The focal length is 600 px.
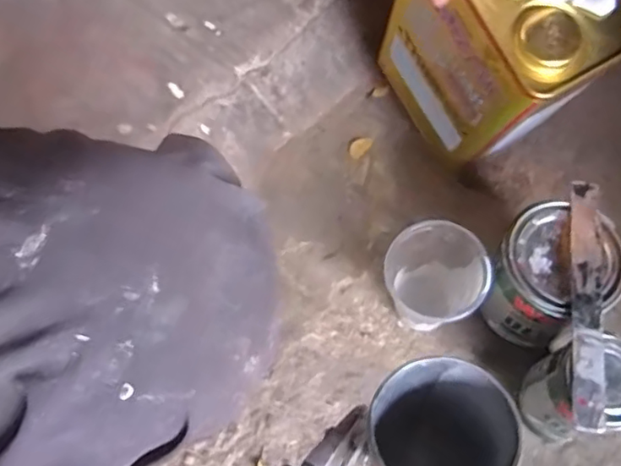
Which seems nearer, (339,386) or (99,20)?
(339,386)

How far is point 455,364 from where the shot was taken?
336mm

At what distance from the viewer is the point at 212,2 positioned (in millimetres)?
694

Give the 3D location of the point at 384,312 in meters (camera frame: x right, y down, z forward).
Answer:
(0.075, 0.080, 0.599)

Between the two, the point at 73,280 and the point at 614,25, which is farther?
the point at 614,25

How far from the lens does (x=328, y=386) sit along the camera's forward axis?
58.0 cm

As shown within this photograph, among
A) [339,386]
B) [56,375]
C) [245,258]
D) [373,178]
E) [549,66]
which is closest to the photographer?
[56,375]

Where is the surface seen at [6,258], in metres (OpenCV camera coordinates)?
(-0.097, 0.008, 0.199)

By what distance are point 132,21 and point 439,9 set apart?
0.40 metres

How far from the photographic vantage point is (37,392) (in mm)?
190

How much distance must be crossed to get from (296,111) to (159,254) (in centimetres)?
50.3

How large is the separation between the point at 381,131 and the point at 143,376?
20.99 inches

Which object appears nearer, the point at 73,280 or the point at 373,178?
the point at 73,280

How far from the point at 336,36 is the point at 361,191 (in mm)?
190

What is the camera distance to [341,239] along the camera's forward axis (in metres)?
0.64

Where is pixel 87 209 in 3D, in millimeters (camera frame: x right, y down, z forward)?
(-73, -8, 201)

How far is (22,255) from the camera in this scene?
0.646 feet

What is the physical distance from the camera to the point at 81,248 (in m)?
0.20

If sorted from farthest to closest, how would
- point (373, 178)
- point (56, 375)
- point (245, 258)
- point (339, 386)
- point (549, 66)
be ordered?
1. point (373, 178)
2. point (339, 386)
3. point (549, 66)
4. point (245, 258)
5. point (56, 375)

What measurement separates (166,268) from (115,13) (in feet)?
1.94

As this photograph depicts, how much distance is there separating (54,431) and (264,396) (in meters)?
0.40

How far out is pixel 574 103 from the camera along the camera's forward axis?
2.230 ft

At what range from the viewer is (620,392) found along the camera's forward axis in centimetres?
43.8
